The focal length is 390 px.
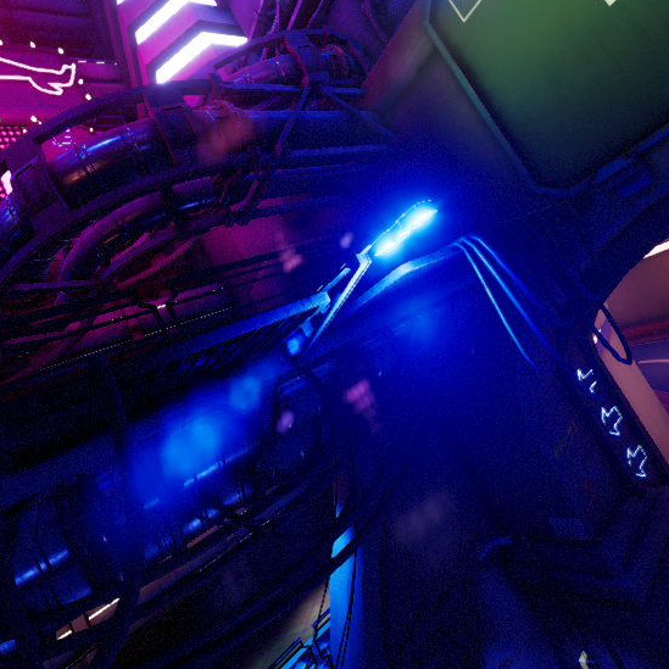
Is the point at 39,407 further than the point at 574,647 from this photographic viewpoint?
No

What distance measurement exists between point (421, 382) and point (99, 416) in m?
7.59

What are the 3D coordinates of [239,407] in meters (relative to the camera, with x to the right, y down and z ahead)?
(-1.59, 1.20, 6.48)

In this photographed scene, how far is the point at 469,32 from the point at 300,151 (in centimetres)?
438

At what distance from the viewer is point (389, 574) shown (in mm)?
10883

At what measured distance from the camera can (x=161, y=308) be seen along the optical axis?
1697 centimetres

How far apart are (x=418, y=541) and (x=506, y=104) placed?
11.5m

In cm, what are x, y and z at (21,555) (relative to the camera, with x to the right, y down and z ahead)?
(-360, 252, 446)

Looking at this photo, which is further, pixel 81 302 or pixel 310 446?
pixel 310 446

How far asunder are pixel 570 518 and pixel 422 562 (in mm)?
4291

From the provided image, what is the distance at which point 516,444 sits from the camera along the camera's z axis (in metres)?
11.8

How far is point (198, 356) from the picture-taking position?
11.0 feet

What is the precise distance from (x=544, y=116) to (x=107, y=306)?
1683 centimetres

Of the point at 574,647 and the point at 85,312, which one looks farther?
the point at 574,647

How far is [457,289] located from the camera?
27.7 ft

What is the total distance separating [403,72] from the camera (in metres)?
10.0

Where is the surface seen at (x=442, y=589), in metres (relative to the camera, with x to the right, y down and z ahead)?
(3.06, 7.21, 11.55)

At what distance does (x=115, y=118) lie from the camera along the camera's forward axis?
804 inches

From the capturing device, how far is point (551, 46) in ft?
24.0

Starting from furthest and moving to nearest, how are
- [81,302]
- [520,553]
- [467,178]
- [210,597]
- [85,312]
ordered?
[210,597]
[520,553]
[85,312]
[467,178]
[81,302]

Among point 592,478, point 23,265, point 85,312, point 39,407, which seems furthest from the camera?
point 592,478

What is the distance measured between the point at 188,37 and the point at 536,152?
58.4 feet

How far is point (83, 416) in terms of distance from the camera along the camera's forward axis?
12.3ft
